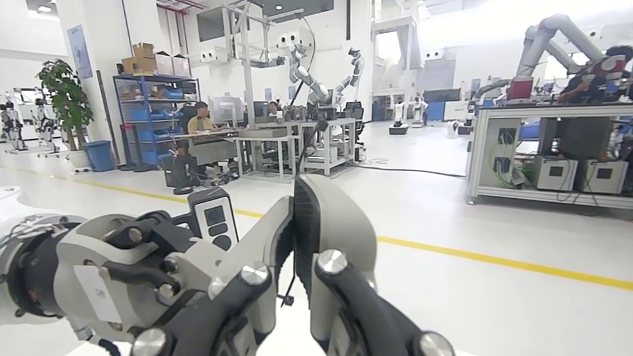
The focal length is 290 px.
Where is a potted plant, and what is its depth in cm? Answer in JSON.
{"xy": [64, 87], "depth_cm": 407.4}
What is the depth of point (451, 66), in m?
6.147
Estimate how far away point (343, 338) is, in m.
0.081
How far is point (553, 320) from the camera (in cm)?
138.6
